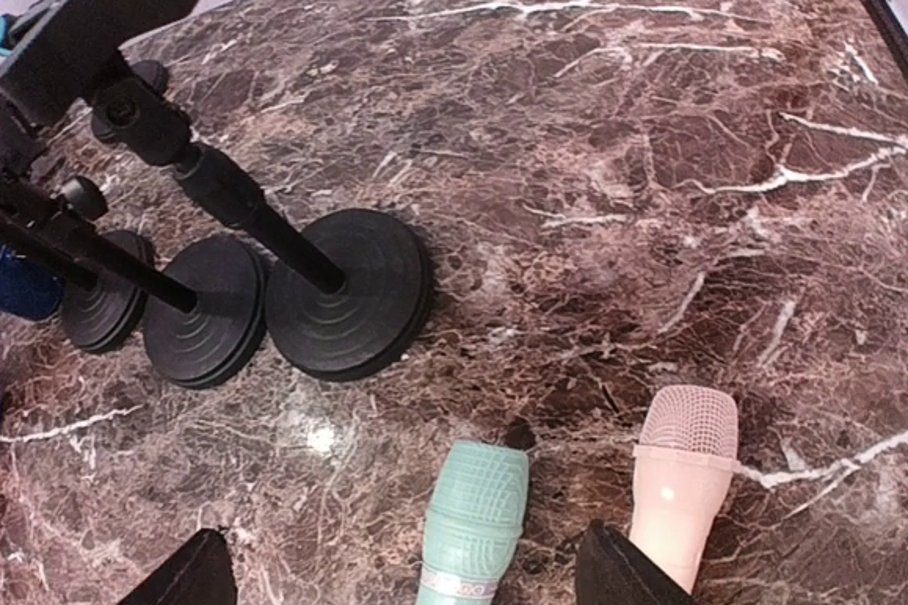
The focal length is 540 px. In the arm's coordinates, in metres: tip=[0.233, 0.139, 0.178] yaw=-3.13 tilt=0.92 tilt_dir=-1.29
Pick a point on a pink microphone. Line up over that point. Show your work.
Pink microphone: pixel (689, 444)
Where the gripper would land: (512, 533)
Gap right in the picture ≈ 0.077 m
Gap up in the picture ≈ 0.029 m
Picture right, in the arm's axes = (cos(yaw), sin(yaw)) = (cos(-3.13), sin(-3.13)) = (-1.000, -0.012)
Picture up, in the arm's axes = (-sin(yaw), cos(yaw)) = (0.012, -1.000)
Move = gap right × picture right + gap up × picture up = 0.077 × (-1.000, -0.012) + 0.029 × (0.012, -1.000) = (-0.077, -0.030) m
Goal = tip + move = (0.233, 0.139) + (-0.077, -0.030) = (0.156, 0.109) m
Length of the move = √((-0.077)² + (-0.030)²) = 0.083 m
Lined up before the move (within 0.02 m)? 0.083 ≥ 0.02, so no
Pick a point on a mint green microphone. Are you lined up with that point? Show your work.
Mint green microphone: pixel (479, 494)
Where the gripper would land: (512, 533)
Gap right in the picture ≈ -0.013 m
Gap up in the picture ≈ 0.017 m
Picture right, in the arm's axes = (cos(yaw), sin(yaw)) = (cos(-3.13), sin(-3.13)) = (-1.000, -0.012)
Picture up, in the arm's axes = (-sin(yaw), cos(yaw)) = (0.012, -1.000)
Move = gap right × picture right + gap up × picture up = -0.013 × (-1.000, -0.012) + 0.017 × (0.012, -1.000) = (0.013, -0.017) m
Goal = tip + move = (0.233, 0.139) + (0.013, -0.017) = (0.246, 0.122) m
Length of the move = √(0.013² + (-0.017)²) = 0.021 m
Lined up (within 0.02 m)? 0.021 ≥ 0.02, so no
